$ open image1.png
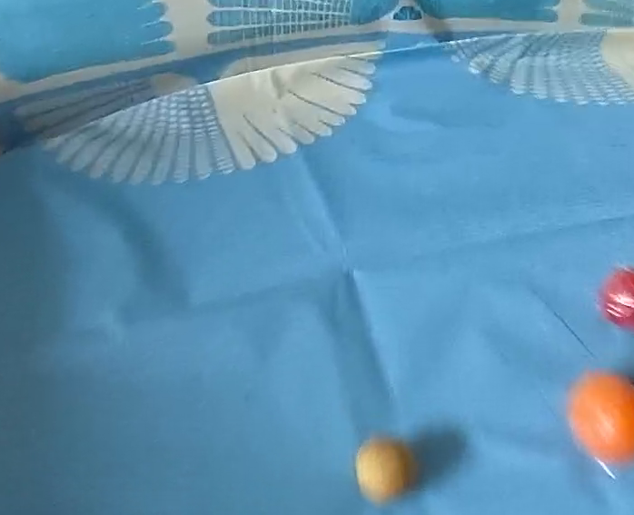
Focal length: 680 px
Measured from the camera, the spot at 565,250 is 35.0cm away.
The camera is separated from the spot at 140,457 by 28.0cm.
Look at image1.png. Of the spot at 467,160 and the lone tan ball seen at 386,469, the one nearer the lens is the lone tan ball seen at 386,469.
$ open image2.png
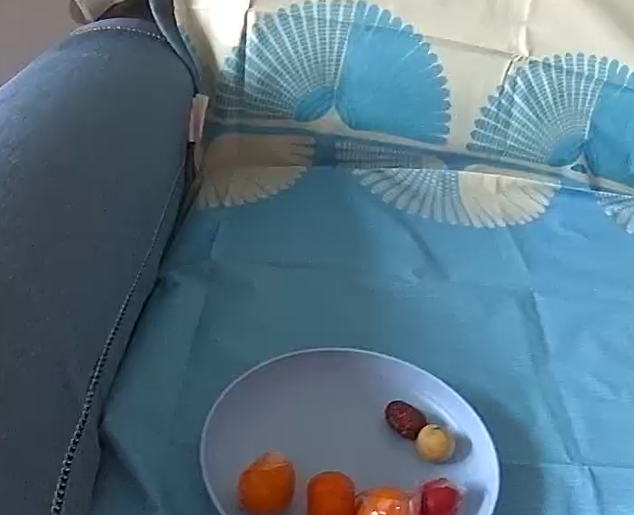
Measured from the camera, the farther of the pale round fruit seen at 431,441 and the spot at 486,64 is the spot at 486,64.
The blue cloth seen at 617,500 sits 43.4cm from the camera.
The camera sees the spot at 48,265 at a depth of 40.1cm.
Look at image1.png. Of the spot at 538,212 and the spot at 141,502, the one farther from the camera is the spot at 538,212.
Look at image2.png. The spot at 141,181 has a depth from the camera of 57.5cm.
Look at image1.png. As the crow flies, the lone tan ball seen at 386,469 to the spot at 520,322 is 10.9cm.
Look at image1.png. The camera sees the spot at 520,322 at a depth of 31.8cm.
